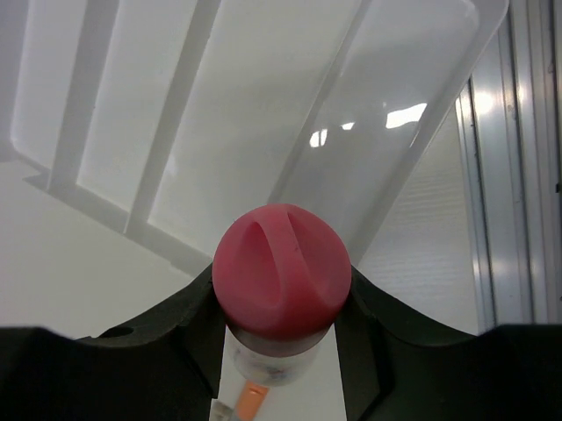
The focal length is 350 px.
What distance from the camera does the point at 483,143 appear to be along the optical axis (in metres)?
0.247

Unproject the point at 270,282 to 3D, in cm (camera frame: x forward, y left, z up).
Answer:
(10.1, 0.5, -2.0)

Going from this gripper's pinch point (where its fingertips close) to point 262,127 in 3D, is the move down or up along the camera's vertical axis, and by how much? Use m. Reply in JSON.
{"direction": "up", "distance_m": 0.090}

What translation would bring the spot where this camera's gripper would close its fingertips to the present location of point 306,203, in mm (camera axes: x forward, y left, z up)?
(133, -18, 31)

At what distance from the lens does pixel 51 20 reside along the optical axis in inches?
11.28

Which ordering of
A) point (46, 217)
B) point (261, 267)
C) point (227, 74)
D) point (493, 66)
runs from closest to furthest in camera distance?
point (261, 267)
point (493, 66)
point (227, 74)
point (46, 217)

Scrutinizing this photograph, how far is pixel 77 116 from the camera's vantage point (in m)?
0.304

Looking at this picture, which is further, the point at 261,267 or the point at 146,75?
the point at 146,75

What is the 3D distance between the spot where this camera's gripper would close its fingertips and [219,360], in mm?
46

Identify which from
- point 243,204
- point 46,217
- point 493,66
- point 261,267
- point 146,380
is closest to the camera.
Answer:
point 146,380

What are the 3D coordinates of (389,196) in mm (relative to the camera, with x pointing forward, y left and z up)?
(269, -79, 14)

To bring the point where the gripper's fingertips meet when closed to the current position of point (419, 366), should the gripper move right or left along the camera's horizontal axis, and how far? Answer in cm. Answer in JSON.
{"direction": "right", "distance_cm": 2.3}

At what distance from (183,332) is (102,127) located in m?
0.286

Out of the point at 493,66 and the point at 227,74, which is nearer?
the point at 493,66

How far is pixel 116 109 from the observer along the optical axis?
29.6 centimetres

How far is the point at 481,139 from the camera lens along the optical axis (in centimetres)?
24.7

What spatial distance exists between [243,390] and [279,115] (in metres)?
0.271

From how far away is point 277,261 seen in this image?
0.102 m

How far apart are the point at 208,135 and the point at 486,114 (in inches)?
8.26

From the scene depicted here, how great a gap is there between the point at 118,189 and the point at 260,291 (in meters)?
0.267

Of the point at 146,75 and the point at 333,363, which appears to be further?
the point at 333,363

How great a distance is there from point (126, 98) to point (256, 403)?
309 mm

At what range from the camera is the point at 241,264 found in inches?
4.17

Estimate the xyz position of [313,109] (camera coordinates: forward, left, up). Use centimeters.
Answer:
(26.0, -1.9, 8.0)

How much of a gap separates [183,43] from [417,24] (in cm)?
17.3

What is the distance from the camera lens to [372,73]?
245 millimetres

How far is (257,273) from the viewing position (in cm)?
10.3
